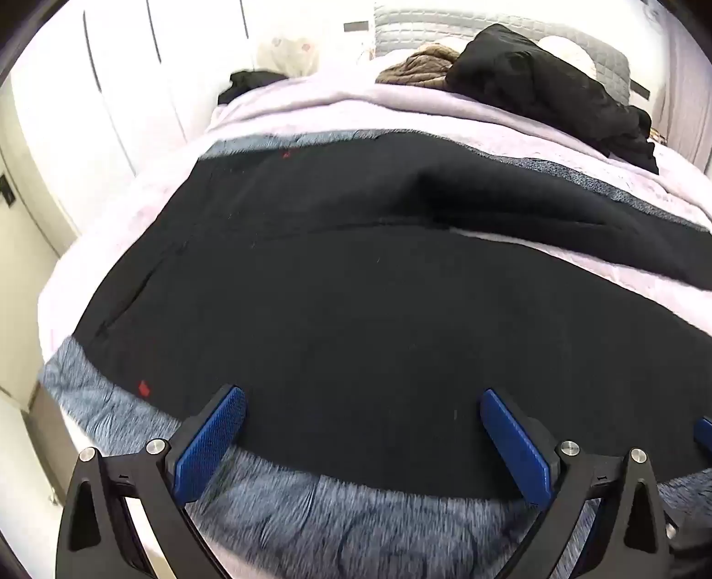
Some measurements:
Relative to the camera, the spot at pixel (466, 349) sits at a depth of 114 millimetres.
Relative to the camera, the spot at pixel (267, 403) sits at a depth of 108 millimetres.
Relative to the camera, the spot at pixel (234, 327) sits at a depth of 130 millimetres.
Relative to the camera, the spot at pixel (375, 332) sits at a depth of 122 millimetres.
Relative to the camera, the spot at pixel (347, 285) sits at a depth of 137 millimetres.
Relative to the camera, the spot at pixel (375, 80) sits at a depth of 449 millimetres.
